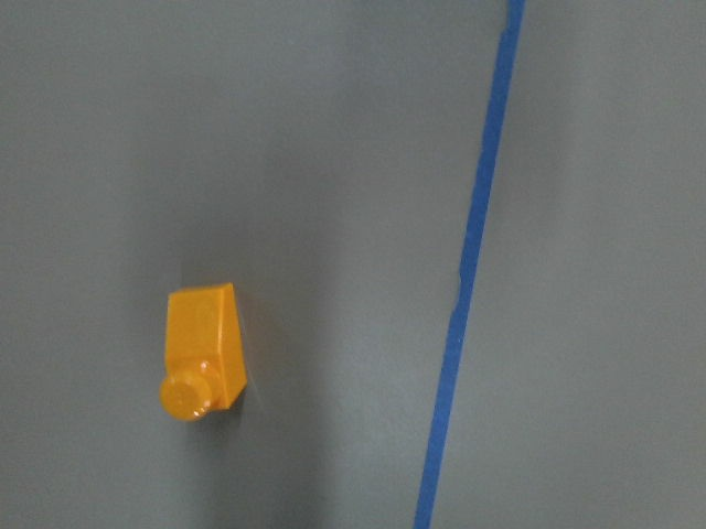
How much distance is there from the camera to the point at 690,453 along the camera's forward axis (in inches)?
11.85

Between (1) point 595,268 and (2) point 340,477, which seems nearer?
(1) point 595,268

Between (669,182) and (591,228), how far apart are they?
0.159ft

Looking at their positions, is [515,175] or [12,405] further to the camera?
[12,405]

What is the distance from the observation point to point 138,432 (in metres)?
0.313

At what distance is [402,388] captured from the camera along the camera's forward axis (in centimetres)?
30.3

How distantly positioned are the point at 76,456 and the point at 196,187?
18.5cm

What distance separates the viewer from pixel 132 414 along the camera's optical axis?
1.023ft

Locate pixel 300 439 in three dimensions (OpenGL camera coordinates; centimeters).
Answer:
(-3.3, -10.7, -30.9)

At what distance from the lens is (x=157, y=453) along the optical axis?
31.4cm

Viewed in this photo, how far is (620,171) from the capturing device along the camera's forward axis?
11.13 inches

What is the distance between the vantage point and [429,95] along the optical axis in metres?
0.282

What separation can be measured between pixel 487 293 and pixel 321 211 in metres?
0.106

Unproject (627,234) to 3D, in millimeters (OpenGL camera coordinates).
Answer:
(154, 16, -287)

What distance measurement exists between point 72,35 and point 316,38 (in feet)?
0.450

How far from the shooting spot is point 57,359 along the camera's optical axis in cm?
30.9

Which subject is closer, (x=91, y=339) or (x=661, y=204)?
(x=661, y=204)

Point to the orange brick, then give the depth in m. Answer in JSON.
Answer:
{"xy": [202, 363], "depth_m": 0.266}
